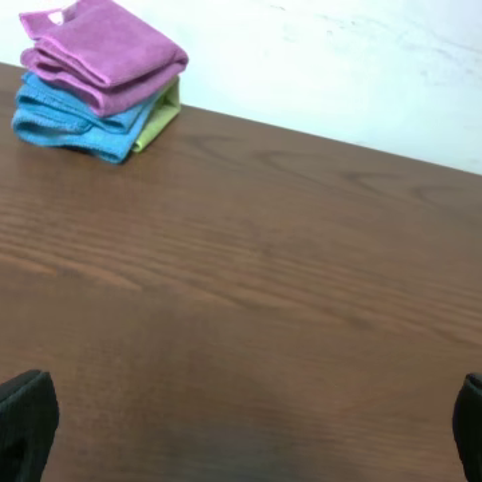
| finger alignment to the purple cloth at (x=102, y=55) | Left: 0.142 m; up: 0.050 m |
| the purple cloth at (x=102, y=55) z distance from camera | 0.408 m |
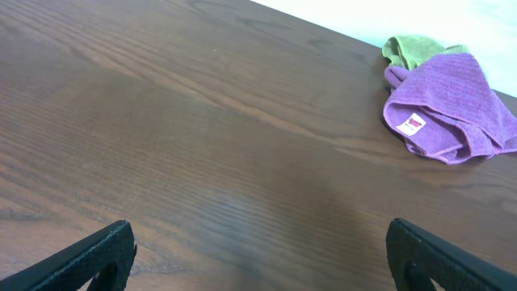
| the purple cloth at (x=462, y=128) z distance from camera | 0.335 m |
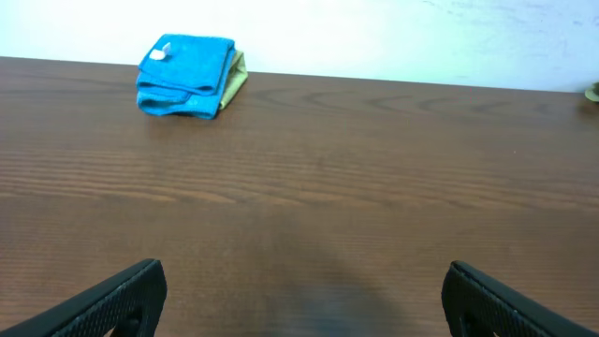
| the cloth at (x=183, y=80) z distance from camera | 0.435 m |
